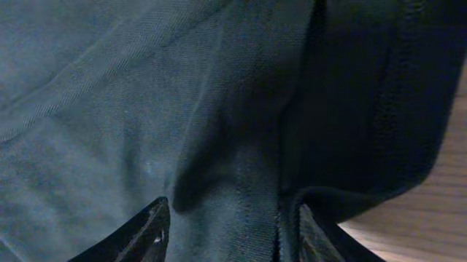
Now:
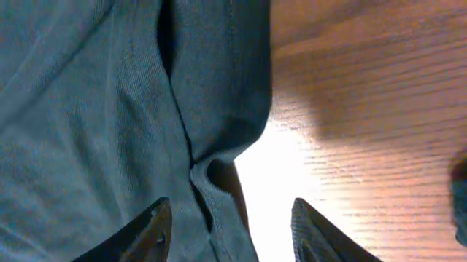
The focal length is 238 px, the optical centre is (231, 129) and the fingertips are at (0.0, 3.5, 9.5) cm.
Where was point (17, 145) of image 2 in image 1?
[48, 142]
